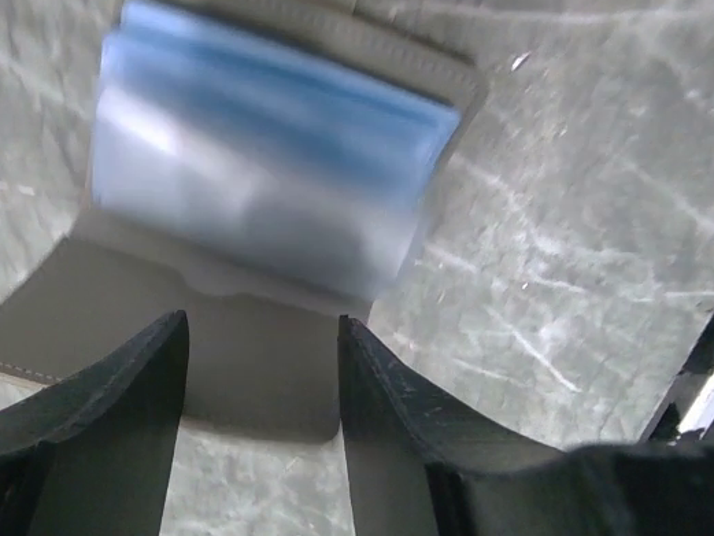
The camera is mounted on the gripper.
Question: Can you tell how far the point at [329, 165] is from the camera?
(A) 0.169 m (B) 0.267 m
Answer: A

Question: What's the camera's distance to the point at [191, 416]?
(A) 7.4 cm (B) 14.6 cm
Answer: B

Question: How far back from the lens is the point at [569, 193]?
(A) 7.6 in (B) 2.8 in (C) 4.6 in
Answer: A

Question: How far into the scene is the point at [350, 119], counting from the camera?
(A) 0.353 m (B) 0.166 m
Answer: B

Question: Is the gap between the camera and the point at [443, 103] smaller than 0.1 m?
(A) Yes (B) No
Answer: B

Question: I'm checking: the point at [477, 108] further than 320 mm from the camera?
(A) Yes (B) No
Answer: B

